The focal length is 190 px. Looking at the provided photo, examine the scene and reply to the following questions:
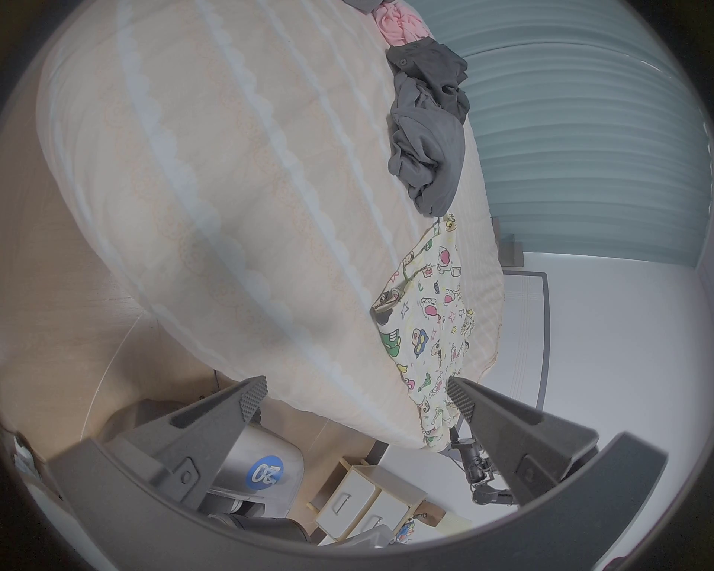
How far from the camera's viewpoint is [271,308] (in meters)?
0.139

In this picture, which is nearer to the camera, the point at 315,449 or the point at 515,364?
the point at 315,449

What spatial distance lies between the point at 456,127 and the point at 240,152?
302 mm

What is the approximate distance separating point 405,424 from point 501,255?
1.746 m

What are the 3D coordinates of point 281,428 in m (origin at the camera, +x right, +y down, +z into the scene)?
(-0.283, 0.536, 0.599)

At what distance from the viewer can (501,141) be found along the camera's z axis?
0.972 meters

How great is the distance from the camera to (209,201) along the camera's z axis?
0.098m

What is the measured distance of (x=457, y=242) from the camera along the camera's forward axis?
0.477 m

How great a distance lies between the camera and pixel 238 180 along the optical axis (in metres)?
0.108

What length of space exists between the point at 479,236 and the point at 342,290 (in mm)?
841

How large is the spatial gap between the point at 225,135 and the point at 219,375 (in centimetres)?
54.4

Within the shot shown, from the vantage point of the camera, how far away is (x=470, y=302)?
0.652 meters

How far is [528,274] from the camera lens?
4.235 feet

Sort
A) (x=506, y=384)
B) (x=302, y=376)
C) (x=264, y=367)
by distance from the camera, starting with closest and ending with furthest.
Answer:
(x=264, y=367)
(x=302, y=376)
(x=506, y=384)

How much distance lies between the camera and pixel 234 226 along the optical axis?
112 millimetres

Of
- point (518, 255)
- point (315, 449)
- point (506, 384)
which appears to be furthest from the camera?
point (518, 255)

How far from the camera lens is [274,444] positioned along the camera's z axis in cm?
32.9

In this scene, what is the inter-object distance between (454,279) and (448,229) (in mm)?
124

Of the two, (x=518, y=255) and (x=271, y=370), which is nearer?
(x=271, y=370)

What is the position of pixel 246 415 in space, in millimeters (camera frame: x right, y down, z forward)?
(-50, 59, 70)

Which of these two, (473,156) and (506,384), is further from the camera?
(506,384)

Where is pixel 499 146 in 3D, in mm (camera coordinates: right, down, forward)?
(1048, -1022, 1005)

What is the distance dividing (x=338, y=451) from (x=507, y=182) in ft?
7.117
